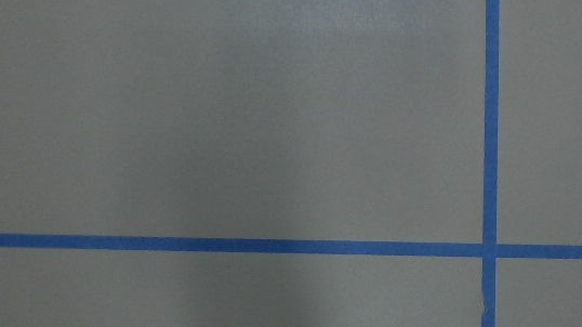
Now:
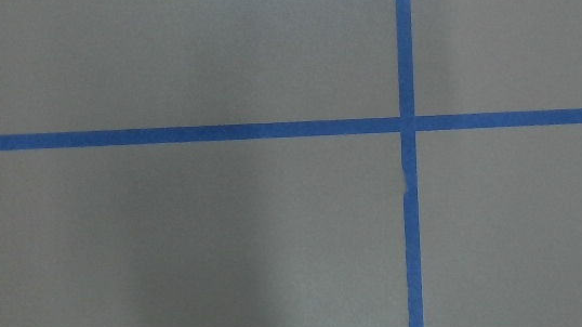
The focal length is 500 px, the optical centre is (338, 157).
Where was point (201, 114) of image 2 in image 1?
[304, 228]
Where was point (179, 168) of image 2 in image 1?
[280, 275]
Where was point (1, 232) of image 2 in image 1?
[120, 321]
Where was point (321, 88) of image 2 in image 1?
[412, 211]
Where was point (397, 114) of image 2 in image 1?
[480, 241]
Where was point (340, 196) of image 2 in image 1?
[423, 311]
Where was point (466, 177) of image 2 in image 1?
[539, 301]
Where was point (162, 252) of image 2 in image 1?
out of view
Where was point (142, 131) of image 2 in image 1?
[251, 239]
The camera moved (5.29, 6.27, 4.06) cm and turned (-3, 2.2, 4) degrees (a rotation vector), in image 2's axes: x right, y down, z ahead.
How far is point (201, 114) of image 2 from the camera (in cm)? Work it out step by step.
In image 1: (304, 228)
Lens distortion: small
Corrected for the turn = (304, 228) rotated by (3, -2.2, -4) degrees = (289, 205)
Shift in y = 205 - 114 = 91 px
Pixels from centre = 205 - 157 = 48 px
Depth = (focal length · move down - pixels from centre · move ahead) / shift = (500 · 6.27 - 48 · 4.06) / 91 = (3135 - 194.88) / 91 = 2940.12 / 91 = 32.3 cm
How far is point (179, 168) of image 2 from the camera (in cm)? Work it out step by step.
In image 1: (280, 275)
Lens distortion: small
Corrected for the turn = (280, 275) rotated by (3, -2.2, -4) degrees = (269, 253)
Shift in x = 269 - 179 = 90 px
Pixels from centre = 269 - 338 = -69 px
Depth = (focal length · move right - pixels from centre · move ahead) / shift = (500 · 5.29 - (-69) · 4.06) / 90 = (2645 - (-280.14)) / 90 = 2925.14 / 90 = 32.5 cm
